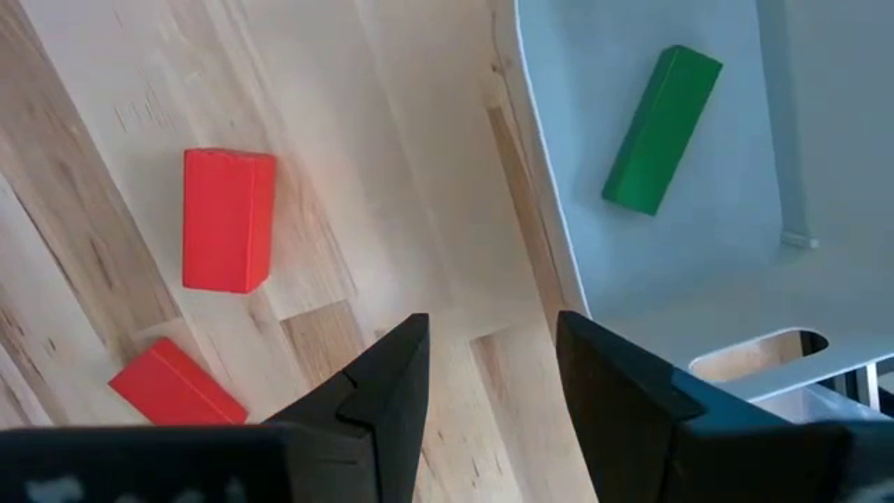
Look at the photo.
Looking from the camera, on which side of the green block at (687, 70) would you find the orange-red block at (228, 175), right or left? Left.
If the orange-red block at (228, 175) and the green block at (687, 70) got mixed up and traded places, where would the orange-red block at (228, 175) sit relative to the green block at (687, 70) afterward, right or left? Right.
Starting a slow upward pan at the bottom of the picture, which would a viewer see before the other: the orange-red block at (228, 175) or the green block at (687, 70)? The orange-red block.
